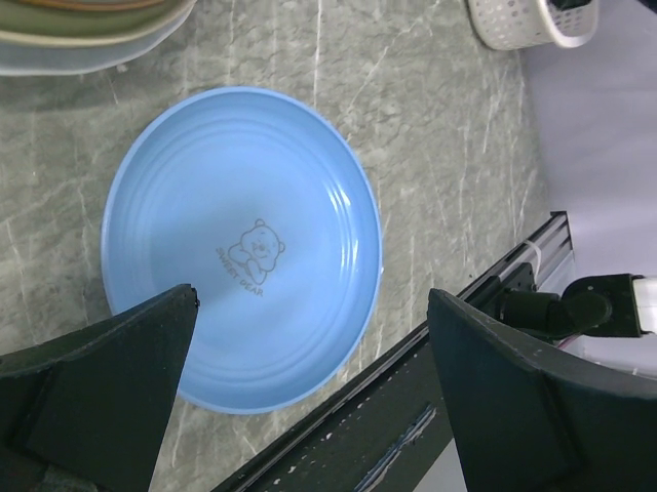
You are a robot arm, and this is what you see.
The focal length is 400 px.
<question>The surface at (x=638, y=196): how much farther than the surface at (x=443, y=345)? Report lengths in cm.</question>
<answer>I'd say 48.0 cm.</answer>
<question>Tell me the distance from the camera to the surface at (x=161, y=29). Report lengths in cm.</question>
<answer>It's roughly 18.4 cm from the lens.</answer>
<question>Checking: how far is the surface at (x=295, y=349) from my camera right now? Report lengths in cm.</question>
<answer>About 28.3 cm.</answer>
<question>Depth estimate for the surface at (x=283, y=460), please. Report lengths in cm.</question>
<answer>Somewhere near 28.6 cm.</answer>
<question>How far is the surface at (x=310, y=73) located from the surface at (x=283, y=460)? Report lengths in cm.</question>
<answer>Just about 29.0 cm.</answer>
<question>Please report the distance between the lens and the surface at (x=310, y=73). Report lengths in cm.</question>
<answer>31.0 cm from the camera.</answer>
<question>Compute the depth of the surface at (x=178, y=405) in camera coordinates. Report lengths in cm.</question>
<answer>Approximately 23.6 cm.</answer>
